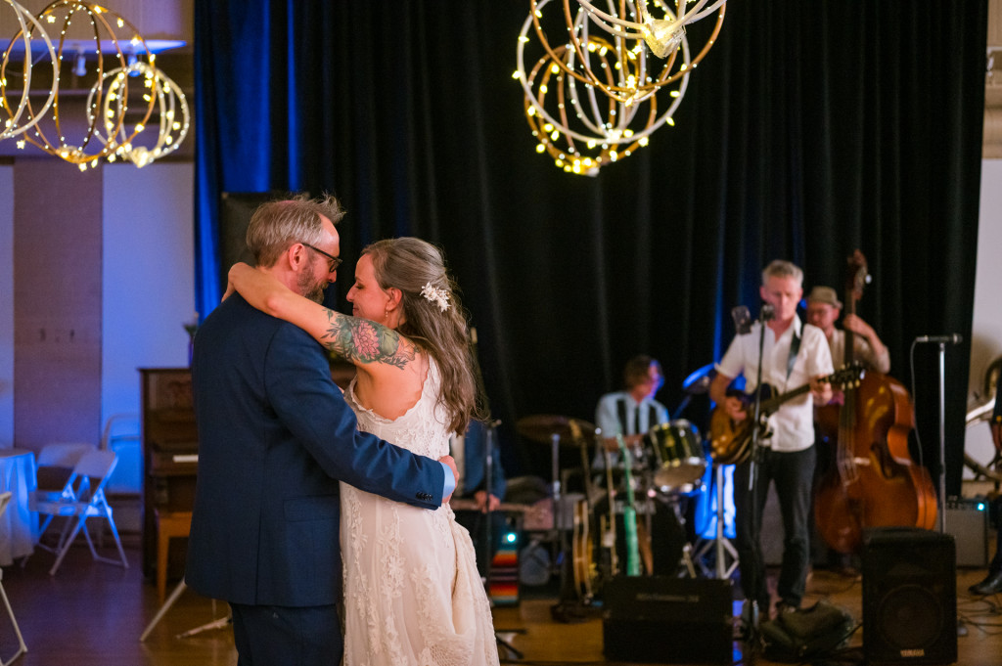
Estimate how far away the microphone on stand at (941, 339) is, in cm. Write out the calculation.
Edge pixels: (914, 339), (962, 339)
True span ≈ 27.4 cm
Span in pixels = 962 - 914 = 48 px
Focal length ≈ 940 px
Depth = focal length * true span / span in pixels = 940 * 27.4 / 48 = 536.6 cm
